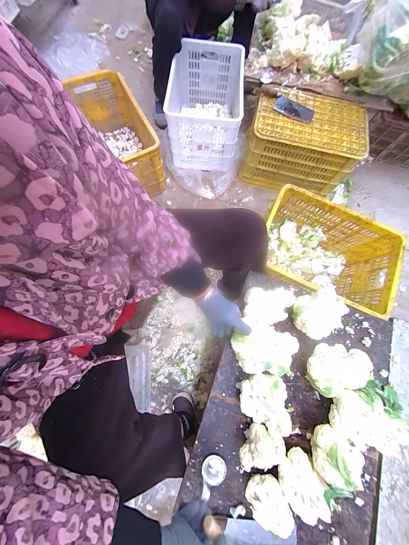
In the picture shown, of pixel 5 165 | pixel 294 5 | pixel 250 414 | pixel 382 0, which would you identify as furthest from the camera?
pixel 294 5

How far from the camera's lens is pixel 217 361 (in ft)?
2.649

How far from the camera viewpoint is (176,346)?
0.835m

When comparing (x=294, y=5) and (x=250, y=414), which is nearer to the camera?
(x=250, y=414)

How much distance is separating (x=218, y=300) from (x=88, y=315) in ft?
0.897

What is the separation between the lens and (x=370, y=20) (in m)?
0.830

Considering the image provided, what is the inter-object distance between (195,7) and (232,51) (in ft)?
0.776

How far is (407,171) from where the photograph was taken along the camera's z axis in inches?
47.38

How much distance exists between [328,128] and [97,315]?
1192 millimetres

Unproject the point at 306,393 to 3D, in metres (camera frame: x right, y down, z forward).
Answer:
(0.313, 0.372, 0.560)

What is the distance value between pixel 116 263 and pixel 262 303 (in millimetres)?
453

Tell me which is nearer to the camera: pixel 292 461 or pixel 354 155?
pixel 292 461

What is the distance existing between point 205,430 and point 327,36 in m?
1.779

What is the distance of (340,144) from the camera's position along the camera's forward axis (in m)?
0.829

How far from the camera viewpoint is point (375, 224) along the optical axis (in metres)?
0.723

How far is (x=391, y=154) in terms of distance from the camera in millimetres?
1156

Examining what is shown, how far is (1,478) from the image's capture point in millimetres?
207

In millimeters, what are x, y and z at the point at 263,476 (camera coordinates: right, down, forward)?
(154, 535, 479)

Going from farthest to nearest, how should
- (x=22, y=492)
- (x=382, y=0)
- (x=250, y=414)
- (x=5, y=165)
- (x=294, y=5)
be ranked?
(x=294, y=5)
(x=382, y=0)
(x=250, y=414)
(x=22, y=492)
(x=5, y=165)

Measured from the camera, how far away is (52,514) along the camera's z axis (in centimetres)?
22.8

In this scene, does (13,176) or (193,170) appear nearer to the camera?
(13,176)

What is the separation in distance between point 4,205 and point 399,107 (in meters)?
1.512

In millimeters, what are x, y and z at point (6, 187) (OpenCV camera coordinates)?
(-109, -47, 101)
